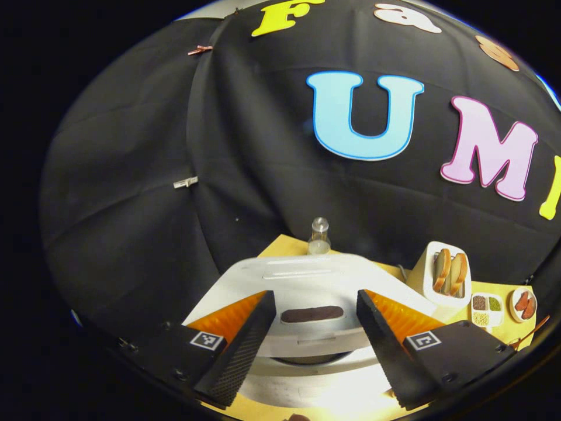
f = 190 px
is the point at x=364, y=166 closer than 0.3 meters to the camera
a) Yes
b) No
b
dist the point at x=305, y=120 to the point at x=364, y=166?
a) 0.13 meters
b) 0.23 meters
b
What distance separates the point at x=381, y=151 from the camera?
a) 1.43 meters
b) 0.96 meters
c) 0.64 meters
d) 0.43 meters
d
